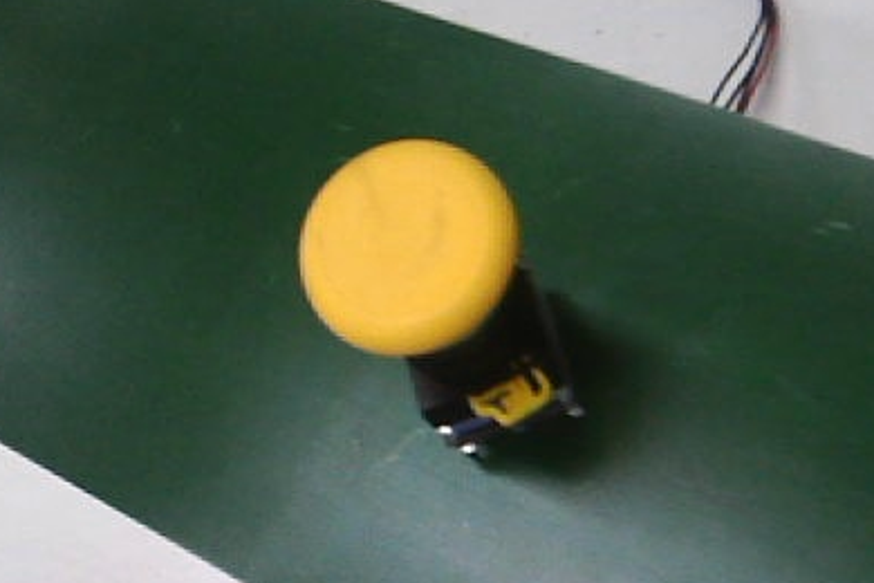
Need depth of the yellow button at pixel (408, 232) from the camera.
169mm
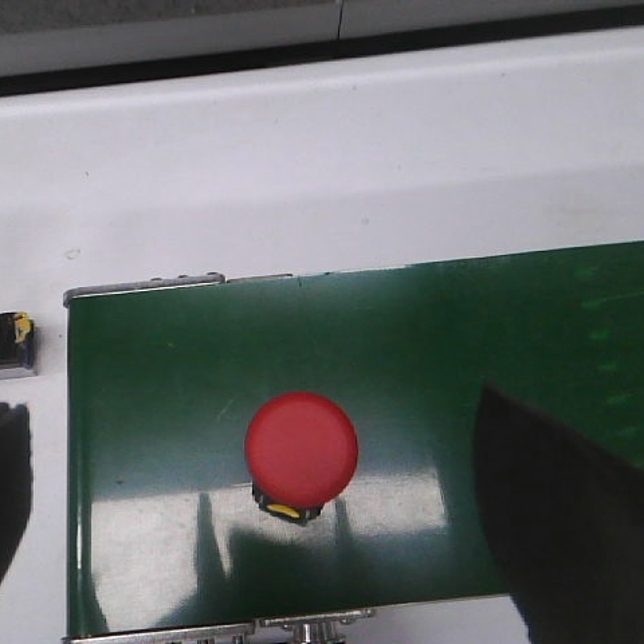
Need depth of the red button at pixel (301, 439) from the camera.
224mm
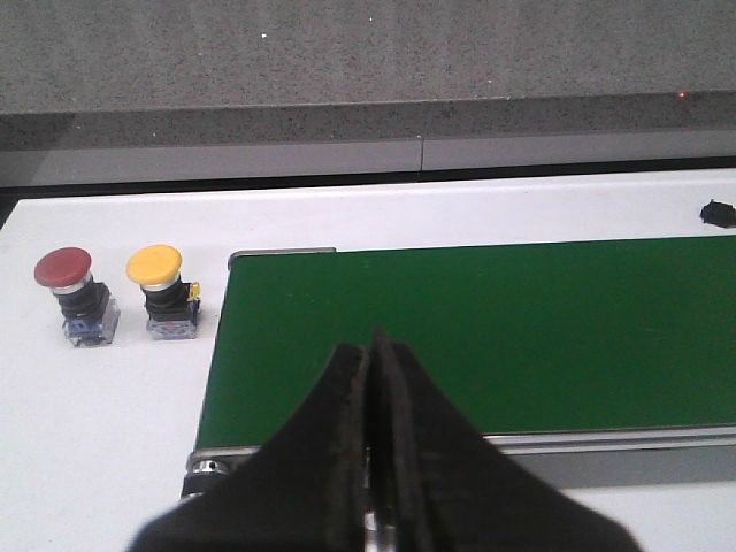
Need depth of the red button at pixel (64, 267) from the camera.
402mm
